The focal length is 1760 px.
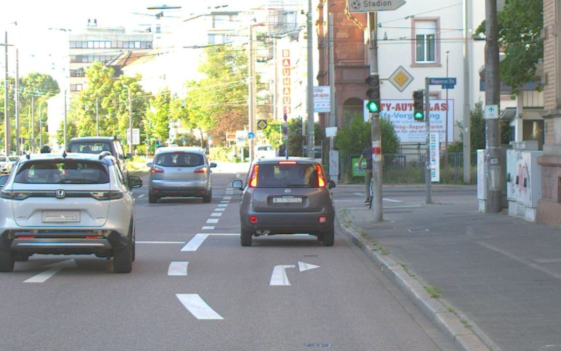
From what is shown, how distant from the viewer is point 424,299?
18.5 meters

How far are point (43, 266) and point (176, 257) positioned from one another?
3103 millimetres

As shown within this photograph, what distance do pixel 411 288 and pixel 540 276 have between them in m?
1.45

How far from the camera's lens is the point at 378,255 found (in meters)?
26.4

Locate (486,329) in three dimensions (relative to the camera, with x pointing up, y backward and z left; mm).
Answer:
(-1259, -14584, -1696)

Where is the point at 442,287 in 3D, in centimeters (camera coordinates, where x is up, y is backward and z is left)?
(-116, -1847, -170)

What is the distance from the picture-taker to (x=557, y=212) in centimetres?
3338

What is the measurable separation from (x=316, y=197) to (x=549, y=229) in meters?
4.08

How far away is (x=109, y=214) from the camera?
21584 millimetres

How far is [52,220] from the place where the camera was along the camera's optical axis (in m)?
21.5

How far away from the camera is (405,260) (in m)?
23.4

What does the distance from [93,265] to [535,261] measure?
5742 millimetres

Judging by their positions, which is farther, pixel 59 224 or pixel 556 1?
pixel 556 1

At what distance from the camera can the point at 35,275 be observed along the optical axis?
21.0 m

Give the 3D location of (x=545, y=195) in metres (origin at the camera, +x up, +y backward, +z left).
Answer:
(-0.38, -34.55, -5.16)

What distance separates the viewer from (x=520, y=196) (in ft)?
130

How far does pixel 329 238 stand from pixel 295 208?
1.85 meters

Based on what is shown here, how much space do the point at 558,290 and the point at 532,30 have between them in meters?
21.9

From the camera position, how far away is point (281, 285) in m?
20.2
